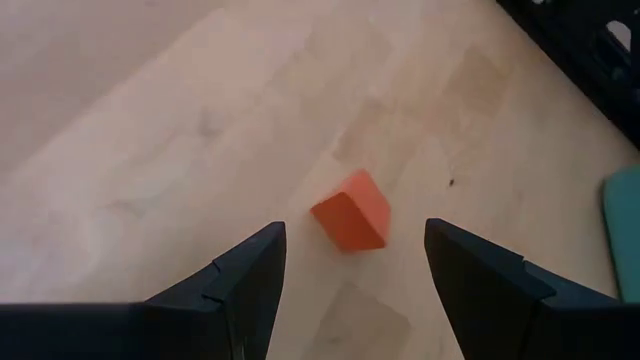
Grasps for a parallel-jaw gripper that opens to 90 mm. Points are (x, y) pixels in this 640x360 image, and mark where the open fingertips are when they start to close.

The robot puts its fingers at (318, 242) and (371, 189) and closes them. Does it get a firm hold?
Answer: Yes

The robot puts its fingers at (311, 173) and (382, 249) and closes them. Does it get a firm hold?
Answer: Yes

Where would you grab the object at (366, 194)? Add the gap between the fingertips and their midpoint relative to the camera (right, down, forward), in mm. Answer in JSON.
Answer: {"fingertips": [[318, 276], [369, 162]], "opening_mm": 67, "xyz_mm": [12, 16, 164]}

